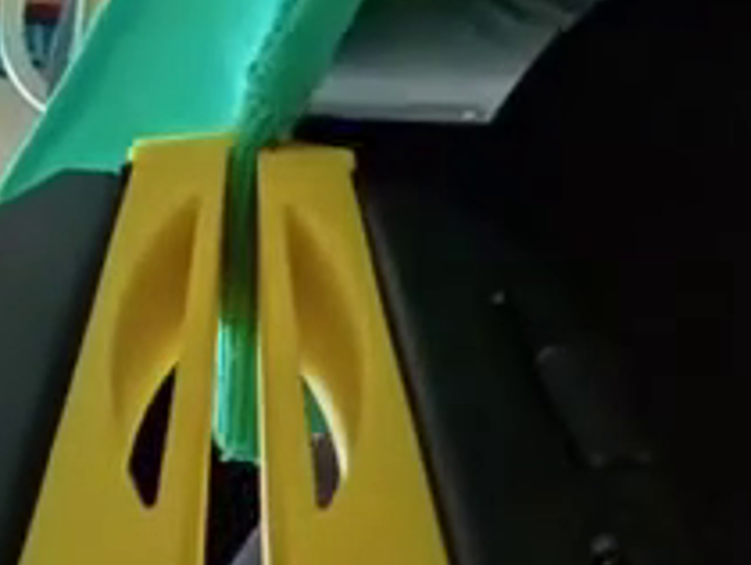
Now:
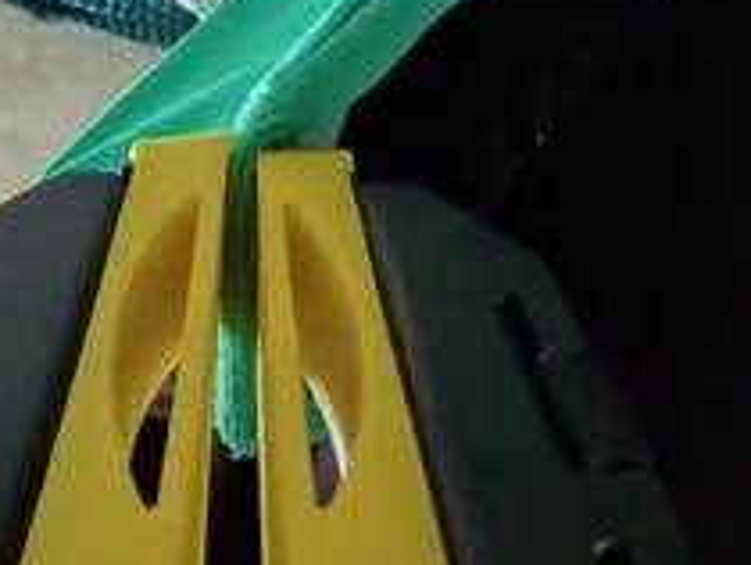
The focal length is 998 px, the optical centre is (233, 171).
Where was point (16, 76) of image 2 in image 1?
out of view
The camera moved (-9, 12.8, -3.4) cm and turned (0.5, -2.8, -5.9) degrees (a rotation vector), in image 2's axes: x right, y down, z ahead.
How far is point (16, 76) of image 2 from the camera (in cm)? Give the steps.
In image 1: out of view, so can't triangulate
Depth by eye ~ 294.5 cm
